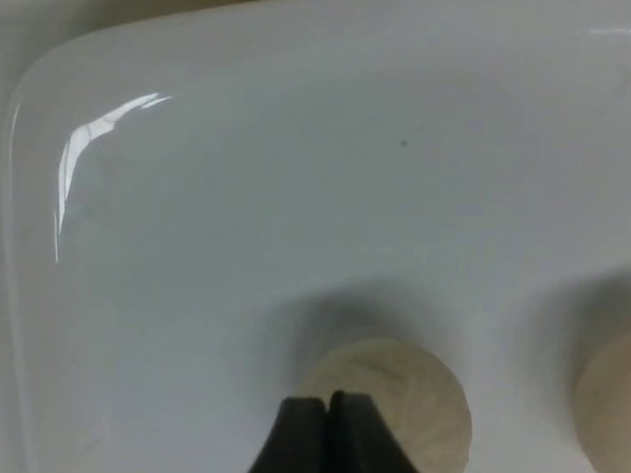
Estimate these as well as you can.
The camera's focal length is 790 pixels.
| line length the point at 103,396 to the point at 620,251 (cm) | 17 |
| the point at 535,235 z distance from camera (cm) | 26 |
| depth of the point at 8,315 (cm) | 25 |
| the point at 389,284 z distance from camera (cm) | 26 |
